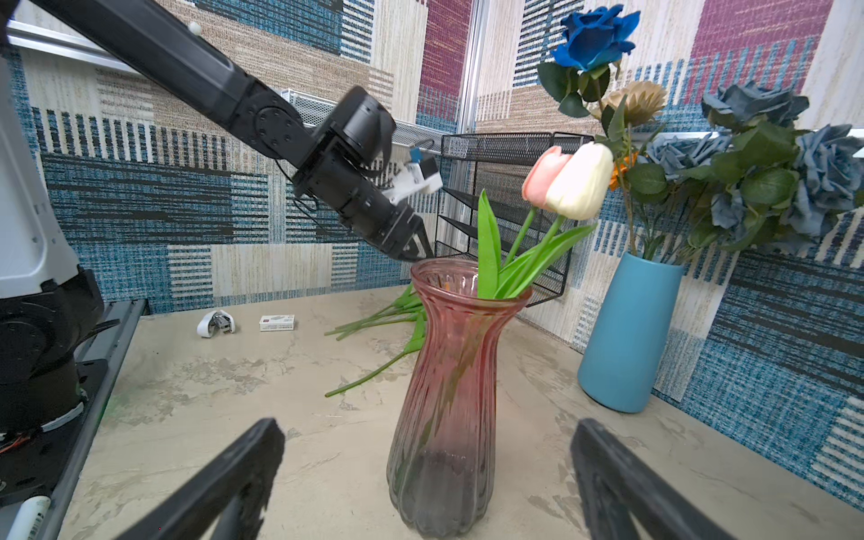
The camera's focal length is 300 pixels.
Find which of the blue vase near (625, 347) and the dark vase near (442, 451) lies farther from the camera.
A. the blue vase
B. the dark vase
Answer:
A
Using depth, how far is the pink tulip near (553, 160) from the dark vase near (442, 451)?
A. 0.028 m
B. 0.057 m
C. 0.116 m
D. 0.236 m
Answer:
D
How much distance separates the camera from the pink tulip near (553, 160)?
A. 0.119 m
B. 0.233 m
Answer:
B
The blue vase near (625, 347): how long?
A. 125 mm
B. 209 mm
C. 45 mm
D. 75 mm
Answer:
B
